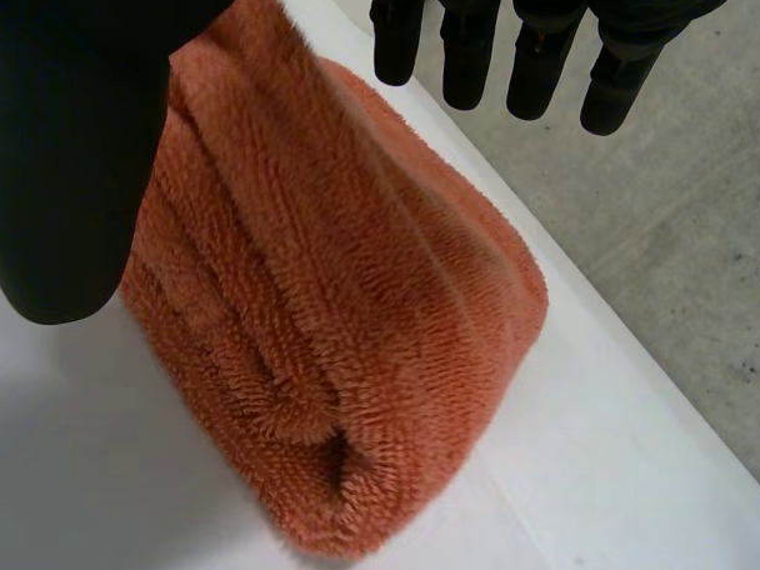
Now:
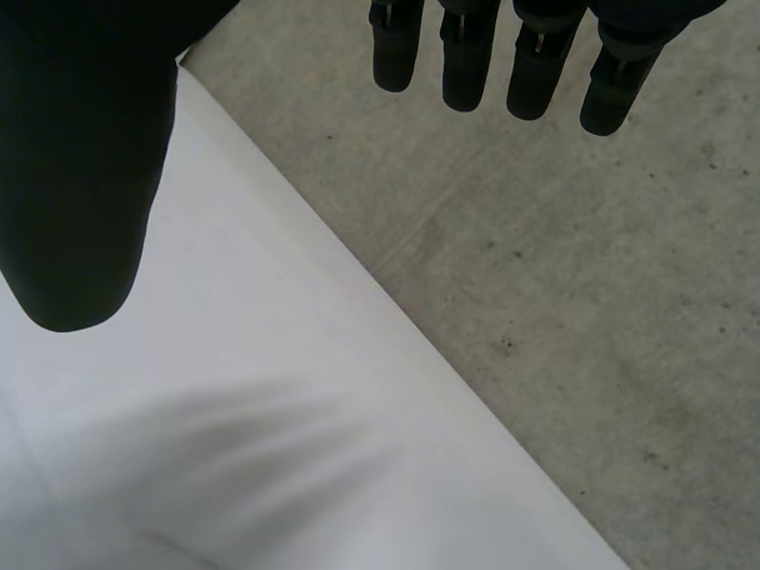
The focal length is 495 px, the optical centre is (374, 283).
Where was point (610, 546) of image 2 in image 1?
out of view
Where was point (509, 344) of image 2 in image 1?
[752, 369]
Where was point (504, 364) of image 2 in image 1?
[742, 390]
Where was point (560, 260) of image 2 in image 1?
out of view
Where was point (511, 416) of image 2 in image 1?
[746, 448]
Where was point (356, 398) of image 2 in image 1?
[640, 425]
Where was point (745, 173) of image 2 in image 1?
out of view
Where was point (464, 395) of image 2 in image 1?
[696, 419]
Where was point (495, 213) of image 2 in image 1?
[749, 222]
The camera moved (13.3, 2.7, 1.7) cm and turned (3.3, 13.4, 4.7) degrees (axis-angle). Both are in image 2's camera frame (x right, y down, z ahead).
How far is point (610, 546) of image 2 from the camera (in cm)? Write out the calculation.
Match in image 1: out of view, so can't triangulate
Depth by eye ≈ 57.3 cm
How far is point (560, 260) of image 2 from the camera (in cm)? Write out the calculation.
Match in image 1: out of view, so can't triangulate
Depth by eye ≈ 62.2 cm
